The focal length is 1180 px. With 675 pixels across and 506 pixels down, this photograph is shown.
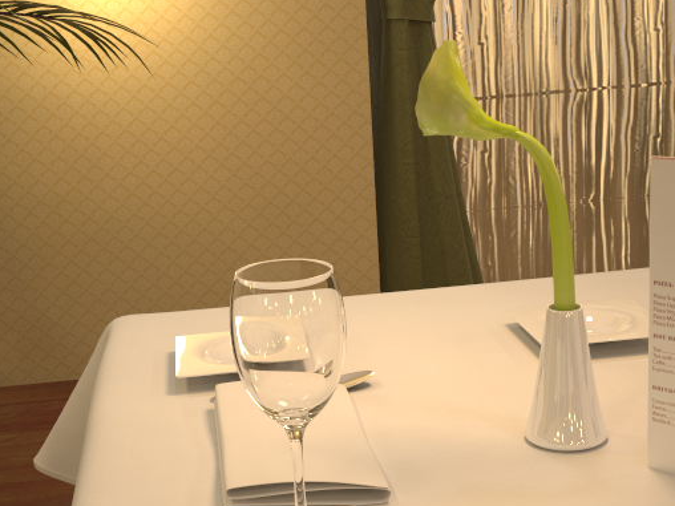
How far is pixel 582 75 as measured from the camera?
3940mm

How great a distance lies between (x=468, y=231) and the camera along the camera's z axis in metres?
3.89

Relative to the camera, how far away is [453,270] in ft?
12.6

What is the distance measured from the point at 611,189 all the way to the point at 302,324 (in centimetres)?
336

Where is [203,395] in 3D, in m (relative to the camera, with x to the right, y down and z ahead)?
(-0.15, 0.16, 1.29)

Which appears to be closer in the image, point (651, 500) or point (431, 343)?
point (651, 500)

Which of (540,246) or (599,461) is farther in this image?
(540,246)

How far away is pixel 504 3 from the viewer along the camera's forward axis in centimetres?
387

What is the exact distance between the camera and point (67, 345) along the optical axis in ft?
12.2

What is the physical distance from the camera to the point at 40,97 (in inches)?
140

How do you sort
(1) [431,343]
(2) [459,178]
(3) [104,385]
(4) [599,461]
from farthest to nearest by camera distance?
(2) [459,178]
(1) [431,343]
(3) [104,385]
(4) [599,461]

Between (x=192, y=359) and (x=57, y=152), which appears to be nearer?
(x=192, y=359)

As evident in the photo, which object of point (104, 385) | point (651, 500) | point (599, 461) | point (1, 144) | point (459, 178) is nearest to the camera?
point (651, 500)

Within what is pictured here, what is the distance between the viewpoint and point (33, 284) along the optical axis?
366 centimetres

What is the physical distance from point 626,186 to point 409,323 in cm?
269

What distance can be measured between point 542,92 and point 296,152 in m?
0.86

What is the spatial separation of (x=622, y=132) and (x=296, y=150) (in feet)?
3.69

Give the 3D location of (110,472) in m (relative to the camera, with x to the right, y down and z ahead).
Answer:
(-0.21, 0.21, 1.09)

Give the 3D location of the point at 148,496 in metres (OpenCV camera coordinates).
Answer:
(-0.17, 0.22, 1.03)

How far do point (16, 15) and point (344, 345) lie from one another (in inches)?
71.6

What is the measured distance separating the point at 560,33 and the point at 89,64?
1.52 meters

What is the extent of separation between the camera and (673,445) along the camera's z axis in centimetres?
102

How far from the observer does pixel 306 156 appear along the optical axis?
12.1ft
